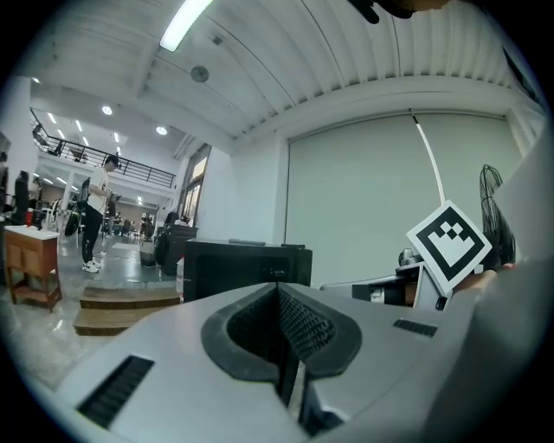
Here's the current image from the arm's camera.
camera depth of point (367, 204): 4.2 ft
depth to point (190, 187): 15.5 ft
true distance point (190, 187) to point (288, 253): 18.6 ft
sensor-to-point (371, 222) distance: 4.0 ft
